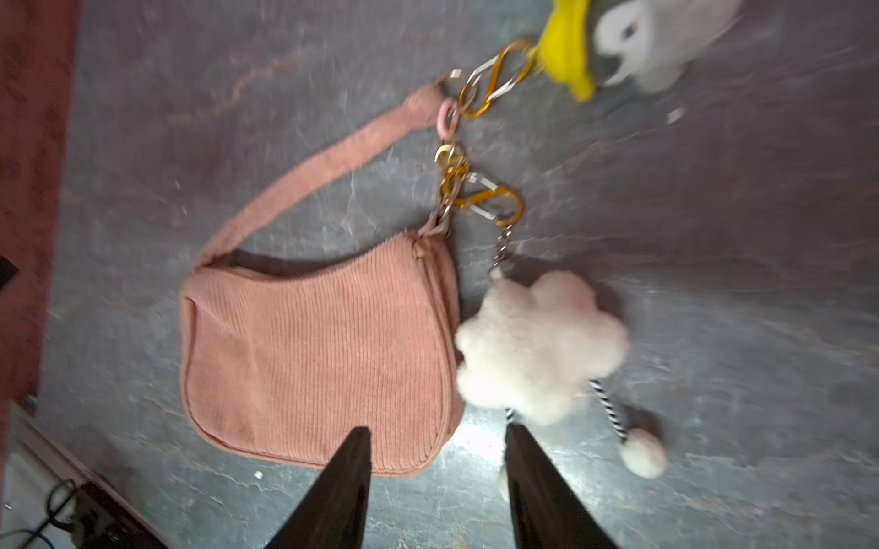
the white fluffy charm seen at (537, 347) sideways correction: right 2.1 inches
the white fluffy charm seen at (537, 347) depth value: 6.3 inches
